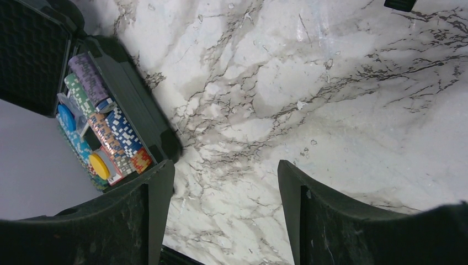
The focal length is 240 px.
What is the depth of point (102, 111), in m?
0.330
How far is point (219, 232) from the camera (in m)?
0.403
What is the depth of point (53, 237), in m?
0.050
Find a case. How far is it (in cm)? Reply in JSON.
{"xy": [44, 37], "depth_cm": 31.8}
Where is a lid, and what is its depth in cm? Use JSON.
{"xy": [41, 23], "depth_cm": 29.8}
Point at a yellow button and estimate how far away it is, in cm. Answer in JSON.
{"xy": [98, 164], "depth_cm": 40.4}
